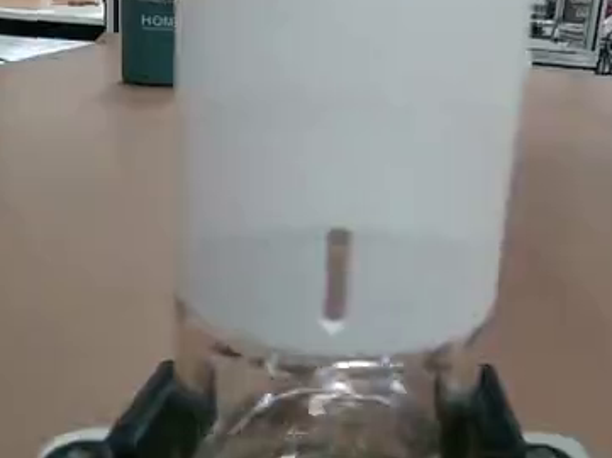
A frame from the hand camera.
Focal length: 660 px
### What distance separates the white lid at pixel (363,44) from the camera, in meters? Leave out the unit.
0.099

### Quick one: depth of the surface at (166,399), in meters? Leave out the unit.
0.134

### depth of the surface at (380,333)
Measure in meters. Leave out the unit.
0.114

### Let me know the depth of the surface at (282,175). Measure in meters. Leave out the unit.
0.108

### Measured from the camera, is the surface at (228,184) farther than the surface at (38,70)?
No.

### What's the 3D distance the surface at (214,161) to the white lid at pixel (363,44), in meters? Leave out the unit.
0.033

